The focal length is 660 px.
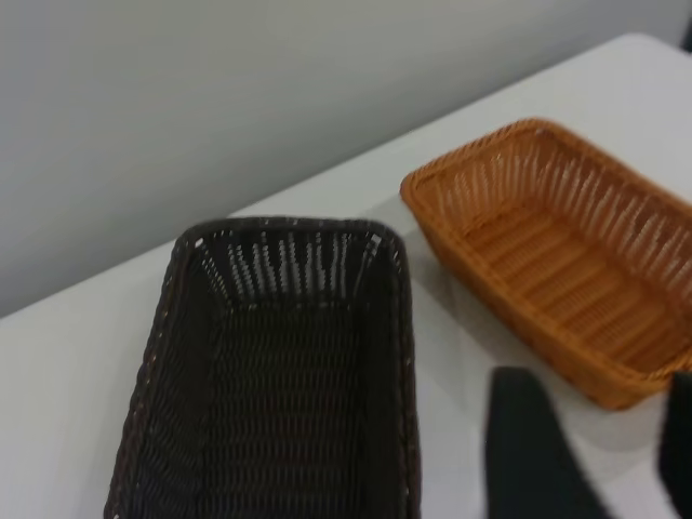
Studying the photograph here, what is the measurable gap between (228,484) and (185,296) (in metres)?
0.157

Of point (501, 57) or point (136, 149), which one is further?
point (501, 57)

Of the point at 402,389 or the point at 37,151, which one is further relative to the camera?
the point at 37,151

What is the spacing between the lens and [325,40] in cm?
77.4

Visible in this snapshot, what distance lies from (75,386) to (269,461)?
206mm

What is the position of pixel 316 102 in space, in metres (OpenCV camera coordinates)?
(-0.046, -0.205, 0.824)

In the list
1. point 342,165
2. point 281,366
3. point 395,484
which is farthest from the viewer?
point 342,165

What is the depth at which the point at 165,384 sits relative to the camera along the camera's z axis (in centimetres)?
50.0

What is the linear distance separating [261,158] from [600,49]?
524 millimetres

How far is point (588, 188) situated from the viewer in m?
0.675

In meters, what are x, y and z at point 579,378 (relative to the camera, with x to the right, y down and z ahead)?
(0.187, 0.093, 0.553)

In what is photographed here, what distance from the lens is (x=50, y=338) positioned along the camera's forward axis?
0.649m

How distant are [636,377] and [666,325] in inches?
5.63

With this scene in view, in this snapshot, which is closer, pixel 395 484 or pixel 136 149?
pixel 395 484

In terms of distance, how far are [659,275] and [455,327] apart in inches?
7.74

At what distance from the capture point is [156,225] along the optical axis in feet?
2.638

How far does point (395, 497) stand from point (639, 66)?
0.752 m

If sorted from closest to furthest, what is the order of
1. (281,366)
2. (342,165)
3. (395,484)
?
(395,484) < (281,366) < (342,165)

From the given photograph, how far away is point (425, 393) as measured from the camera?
1.927ft

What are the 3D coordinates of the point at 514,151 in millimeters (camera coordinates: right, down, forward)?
(172, -124, 712)

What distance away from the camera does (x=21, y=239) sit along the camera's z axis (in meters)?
0.710

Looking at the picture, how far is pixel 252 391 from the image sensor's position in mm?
581

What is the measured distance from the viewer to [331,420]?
558 millimetres
